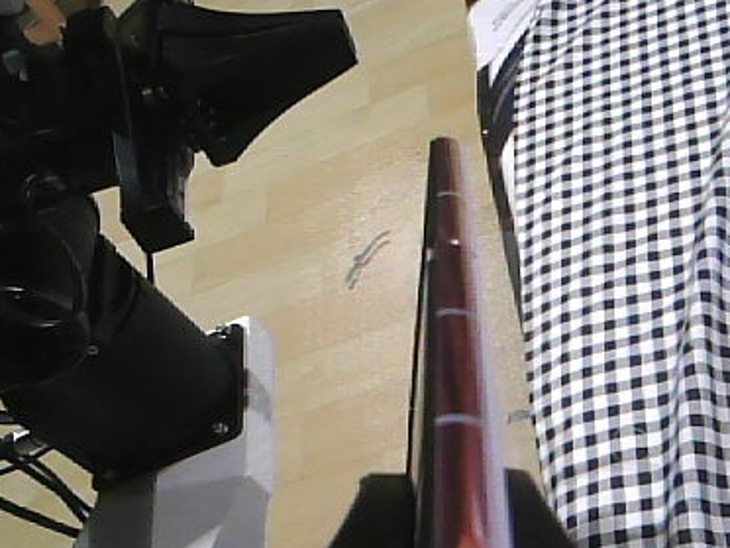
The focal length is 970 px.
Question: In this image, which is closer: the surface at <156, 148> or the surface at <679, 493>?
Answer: surface at <156, 148>

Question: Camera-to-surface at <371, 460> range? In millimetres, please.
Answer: 1506

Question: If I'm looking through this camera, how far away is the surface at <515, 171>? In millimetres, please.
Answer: 976

